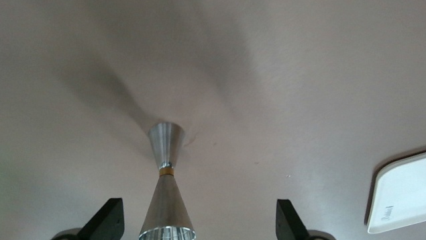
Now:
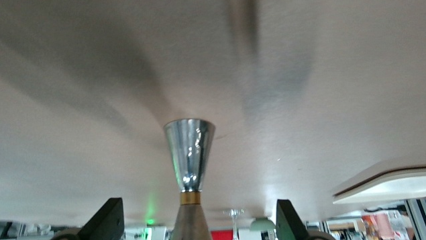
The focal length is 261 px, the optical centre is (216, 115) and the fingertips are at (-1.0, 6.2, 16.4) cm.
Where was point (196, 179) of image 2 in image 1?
[170, 157]
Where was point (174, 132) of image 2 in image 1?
[154, 131]
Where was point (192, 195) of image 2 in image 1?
[167, 168]
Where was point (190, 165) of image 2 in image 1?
[165, 149]
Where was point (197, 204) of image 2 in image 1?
[171, 175]
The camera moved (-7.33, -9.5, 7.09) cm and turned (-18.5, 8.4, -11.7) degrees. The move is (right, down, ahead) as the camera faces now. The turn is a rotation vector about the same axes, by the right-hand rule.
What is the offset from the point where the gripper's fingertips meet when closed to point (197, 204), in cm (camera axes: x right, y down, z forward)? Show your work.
Match in image 1: (171, 175)
Lens distortion: small
Corrected for the turn = (171, 175) rotated by (18.5, -8.4, 11.7) degrees = (128, 76)
Disparity in y = 76 - 204 = -128 px
Pixels from centre = 76 - 115 = -39 px
Depth = (focal length · move down - pixels from centre · move ahead) / disparity = (261 · (-9.5) - (-39) · 7.09) / (-128) = (-2479.5 - (-276.51)) / (-128) = -2202.99 / (-128) = 17.2 cm
Right of the camera = (x - centre x) · depth / focal length = (197 - 216) · 17.2 / 261 = -1.3 cm
Down from the camera = (y - centre y) · depth / focal length = (204 - 115) · 17.2 / 261 = 5.9 cm
Offset = (right, down, depth) - fingertips = (-1.3, 5.9, 17.2) - (-1.0, 6.2, 16.4) = (-0.3, -0.3, 0.8) cm
Between the fingers? maybe
